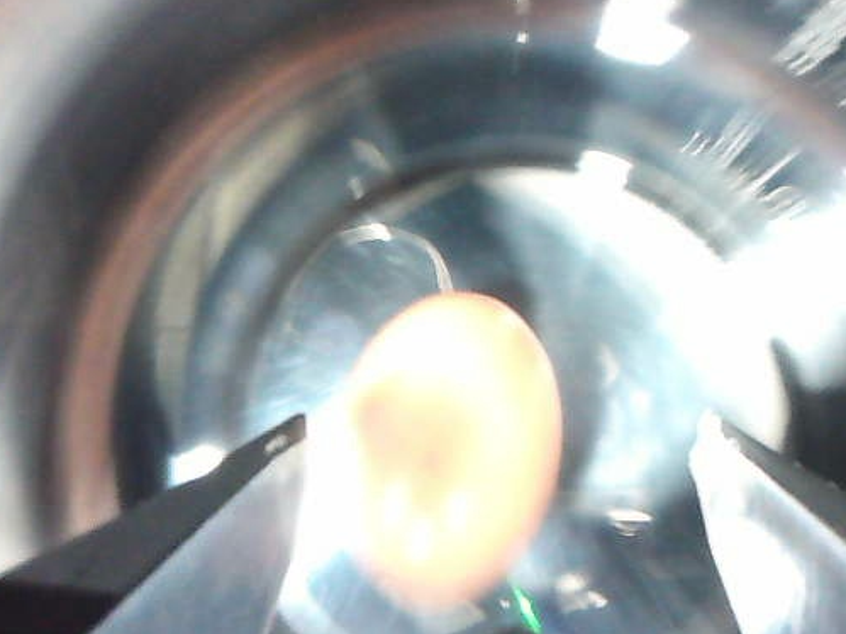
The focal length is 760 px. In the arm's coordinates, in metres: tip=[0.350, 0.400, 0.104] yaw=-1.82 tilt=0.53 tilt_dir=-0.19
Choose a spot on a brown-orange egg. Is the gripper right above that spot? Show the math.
Brown-orange egg: pixel (450, 448)
Going straight down, the gripper lands at: (506, 433)
Offset right in the picture ≈ -0.010 m
Offset up in the picture ≈ -0.002 m
Picture right, in the arm's axes = (cos(yaw), sin(yaw)) = (cos(-1.82), sin(-1.82)) = (-0.247, -0.969)
Picture up, in the arm's axes = (-sin(yaw), cos(yaw)) = (0.969, -0.247)
Move = offset right · picture right + offset up · picture up = -0.010 · (-0.247, -0.969) + (-0.002) · (0.969, -0.247) = (0.001, 0.010) m
Target = tip + move = (0.350, 0.400) + (0.001, 0.010) = (0.351, 0.410) m
Length of the move = √(0.001² + 0.010²) = 0.010 m
Lined up (within 0.02 m)? 0.010 < 0.02, so yes
